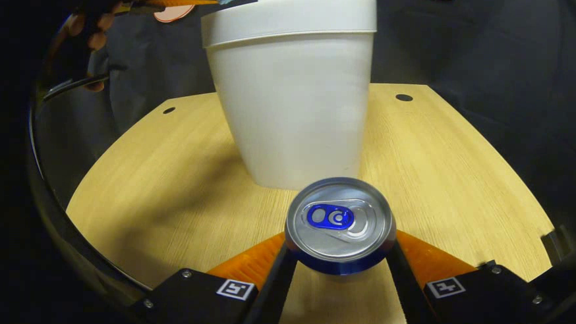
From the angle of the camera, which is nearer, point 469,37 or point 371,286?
point 371,286

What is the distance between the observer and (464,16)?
294mm

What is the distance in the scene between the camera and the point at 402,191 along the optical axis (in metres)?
0.272

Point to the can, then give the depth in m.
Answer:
(339, 224), 0.109 m

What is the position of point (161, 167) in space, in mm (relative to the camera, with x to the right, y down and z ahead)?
(-285, 21, 407)

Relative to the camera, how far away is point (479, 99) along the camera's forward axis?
44.8 centimetres

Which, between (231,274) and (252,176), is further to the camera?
(252,176)

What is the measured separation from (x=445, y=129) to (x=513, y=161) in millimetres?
504

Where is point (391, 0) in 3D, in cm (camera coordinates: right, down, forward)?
(24.1, -48.2, 34.6)

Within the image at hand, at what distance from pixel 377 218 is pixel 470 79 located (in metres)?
0.699

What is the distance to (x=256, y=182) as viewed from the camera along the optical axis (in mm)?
331

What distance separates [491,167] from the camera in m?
0.253

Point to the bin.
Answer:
[293, 98]

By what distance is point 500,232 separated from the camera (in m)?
0.165

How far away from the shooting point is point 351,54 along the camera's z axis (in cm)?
16.4

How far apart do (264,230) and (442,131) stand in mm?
413

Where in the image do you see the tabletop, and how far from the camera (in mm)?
[178,197], 332 mm

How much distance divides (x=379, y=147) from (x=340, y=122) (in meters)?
0.173

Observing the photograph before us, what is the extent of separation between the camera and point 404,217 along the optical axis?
0.238m
